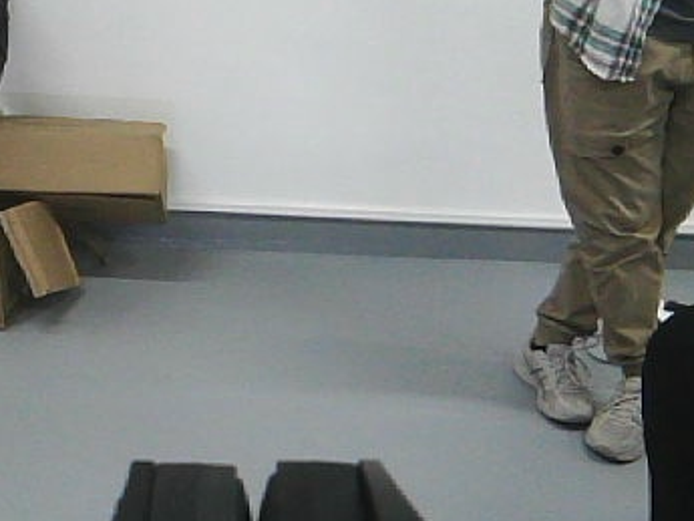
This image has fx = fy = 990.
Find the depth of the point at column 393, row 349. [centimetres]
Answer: 226.0 centimetres
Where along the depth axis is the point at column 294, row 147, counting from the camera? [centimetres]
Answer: 265.6 centimetres
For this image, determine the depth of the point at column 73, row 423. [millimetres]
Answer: 1844 millimetres
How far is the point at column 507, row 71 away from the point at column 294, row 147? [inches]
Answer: 22.8 inches
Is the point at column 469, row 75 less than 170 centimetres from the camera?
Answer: nope
